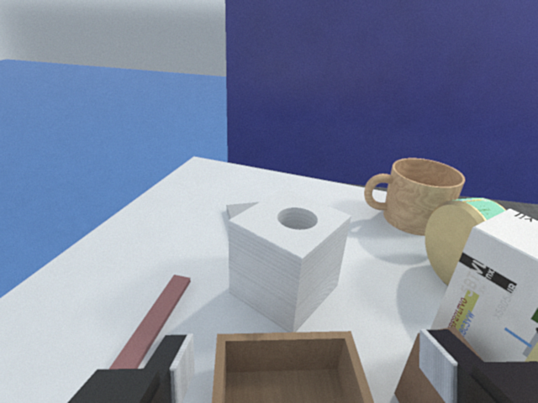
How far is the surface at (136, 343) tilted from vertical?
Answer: 90°.
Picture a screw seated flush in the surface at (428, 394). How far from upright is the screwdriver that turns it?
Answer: 90°.
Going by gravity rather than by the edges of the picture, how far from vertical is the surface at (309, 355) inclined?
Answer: 0°.
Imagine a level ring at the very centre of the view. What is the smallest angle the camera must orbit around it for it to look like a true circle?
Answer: 60°.
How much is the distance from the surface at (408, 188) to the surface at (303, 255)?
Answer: 20.2 cm.
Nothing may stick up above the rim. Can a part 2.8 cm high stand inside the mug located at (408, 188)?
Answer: Yep.
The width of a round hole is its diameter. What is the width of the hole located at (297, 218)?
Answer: 3.3 cm.
